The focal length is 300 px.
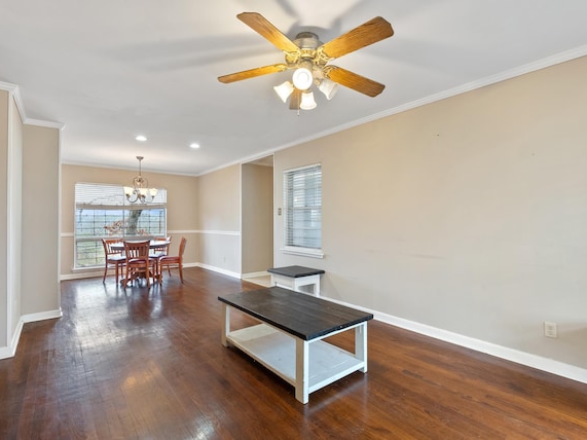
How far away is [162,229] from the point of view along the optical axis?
295 inches

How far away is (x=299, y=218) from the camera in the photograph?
4784 mm

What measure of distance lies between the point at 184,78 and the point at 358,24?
1.56 m

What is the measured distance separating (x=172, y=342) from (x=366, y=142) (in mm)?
3116

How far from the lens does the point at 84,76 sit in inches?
102

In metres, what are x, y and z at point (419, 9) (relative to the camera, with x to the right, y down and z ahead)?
(0.76, -1.26, 1.76)

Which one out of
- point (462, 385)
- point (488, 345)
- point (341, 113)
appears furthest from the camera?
point (341, 113)

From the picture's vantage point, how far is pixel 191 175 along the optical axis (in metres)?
7.89

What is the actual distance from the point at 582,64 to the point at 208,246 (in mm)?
7084

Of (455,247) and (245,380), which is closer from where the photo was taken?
(245,380)

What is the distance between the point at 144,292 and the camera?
505 cm

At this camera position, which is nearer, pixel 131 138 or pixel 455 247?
pixel 455 247

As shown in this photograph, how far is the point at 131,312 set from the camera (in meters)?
3.98

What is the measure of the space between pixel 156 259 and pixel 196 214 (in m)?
2.54

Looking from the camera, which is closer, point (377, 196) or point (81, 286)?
point (377, 196)

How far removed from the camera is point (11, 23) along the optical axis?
189 centimetres

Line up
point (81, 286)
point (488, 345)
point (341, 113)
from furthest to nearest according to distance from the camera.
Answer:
point (81, 286)
point (341, 113)
point (488, 345)

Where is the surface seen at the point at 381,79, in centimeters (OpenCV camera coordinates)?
(79, -126, 264)

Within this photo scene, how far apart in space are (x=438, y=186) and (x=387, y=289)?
50.9 inches

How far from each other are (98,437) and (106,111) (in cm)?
318

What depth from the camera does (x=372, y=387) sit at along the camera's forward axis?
2.14 meters

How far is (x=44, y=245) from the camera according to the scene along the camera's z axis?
144 inches

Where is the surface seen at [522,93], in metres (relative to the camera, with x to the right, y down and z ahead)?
(1.93, -1.07, 2.45)
